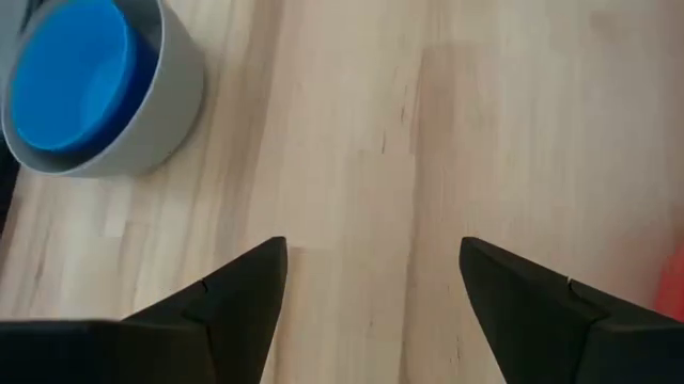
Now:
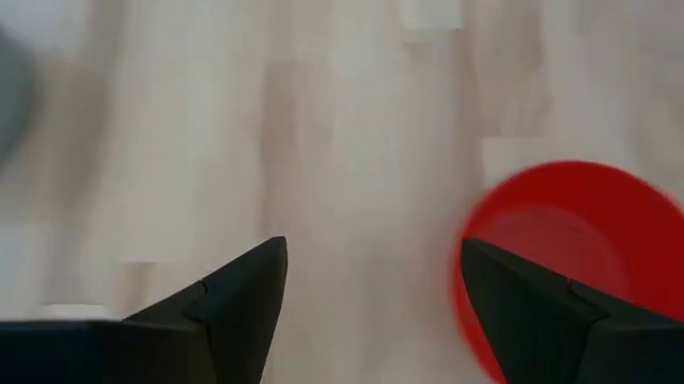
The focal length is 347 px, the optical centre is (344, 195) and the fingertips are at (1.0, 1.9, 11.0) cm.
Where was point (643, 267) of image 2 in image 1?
out of view
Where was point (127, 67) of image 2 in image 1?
[285, 60]
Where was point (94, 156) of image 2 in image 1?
[254, 143]
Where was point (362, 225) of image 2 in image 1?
[532, 229]
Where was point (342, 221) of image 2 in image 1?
[506, 222]
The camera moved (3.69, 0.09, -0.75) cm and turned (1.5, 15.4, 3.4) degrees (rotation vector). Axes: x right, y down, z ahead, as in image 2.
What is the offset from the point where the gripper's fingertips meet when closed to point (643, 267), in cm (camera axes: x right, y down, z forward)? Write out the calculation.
In image 1: out of view, so can't triangulate
Depth by eye ~ 19.0 cm
Right of the camera ~ 16.6 cm
Down from the camera ~ 4.0 cm
Offset = (right, down, depth) - fingertips = (16.6, 4.0, 19.0) - (1.0, 1.9, 11.0) = (15.6, 2.1, 8.0) cm
Between the fingers? no
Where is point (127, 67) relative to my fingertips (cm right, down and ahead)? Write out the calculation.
In image 1: (285, 60)
Lens distortion: small
With the camera's turn undone = (285, 60) rotated by (-1.5, -15.4, -3.4) degrees = (174, 66)
Shift in x = 174 - 127 = 47 px
Pixels from centre = 174 - 344 = -170 px
Depth = (focal length * move right - pixels from centre * move ahead) / shift = (347 * 3.69 - (-170) * (-0.75)) / 47 = (1280.43 - 127.5) / 47 = 1152.93 / 47 = 24.5 cm
Right of the camera ~ -15.5 cm
Down from the camera ~ -9.1 cm
Offset = (right, down, depth) - fingertips = (-15.5, -9.1, 24.5) - (1.0, 1.9, 11.0) = (-16.5, -11.0, 13.5) cm
Between the fingers? no
